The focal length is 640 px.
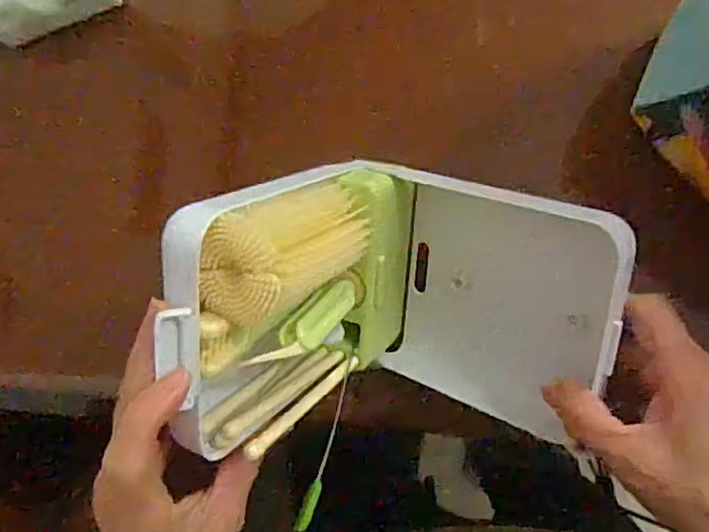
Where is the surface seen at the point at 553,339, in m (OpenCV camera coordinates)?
(0.101, 0.037, 0.323)

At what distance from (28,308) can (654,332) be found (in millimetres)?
499

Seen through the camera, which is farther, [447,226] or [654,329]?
[447,226]

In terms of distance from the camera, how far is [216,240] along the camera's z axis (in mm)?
253

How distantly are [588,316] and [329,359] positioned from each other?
13.7 cm

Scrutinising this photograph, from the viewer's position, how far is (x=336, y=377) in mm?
342

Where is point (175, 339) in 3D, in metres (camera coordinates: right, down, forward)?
(-0.071, 0.029, 0.253)

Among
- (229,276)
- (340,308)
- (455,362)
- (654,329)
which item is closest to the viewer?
(229,276)

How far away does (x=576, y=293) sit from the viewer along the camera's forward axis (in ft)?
1.01

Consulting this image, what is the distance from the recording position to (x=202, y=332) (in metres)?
0.26

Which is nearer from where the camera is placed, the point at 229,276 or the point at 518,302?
the point at 229,276

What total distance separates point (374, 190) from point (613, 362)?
0.14 metres

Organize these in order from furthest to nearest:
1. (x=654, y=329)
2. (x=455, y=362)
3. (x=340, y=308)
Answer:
(x=455, y=362), (x=340, y=308), (x=654, y=329)

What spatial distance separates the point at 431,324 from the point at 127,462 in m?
0.19

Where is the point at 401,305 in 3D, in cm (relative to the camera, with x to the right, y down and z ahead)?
(2.9, 2.4, 39.0)

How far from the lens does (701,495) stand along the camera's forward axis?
10.28 inches

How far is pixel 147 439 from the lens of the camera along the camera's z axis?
0.25 m

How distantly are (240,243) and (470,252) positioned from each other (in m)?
0.15

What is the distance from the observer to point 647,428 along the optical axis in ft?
0.89

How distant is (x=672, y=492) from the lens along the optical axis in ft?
0.87

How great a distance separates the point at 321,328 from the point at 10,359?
382mm

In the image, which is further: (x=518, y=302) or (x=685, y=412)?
(x=518, y=302)

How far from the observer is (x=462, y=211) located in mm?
348
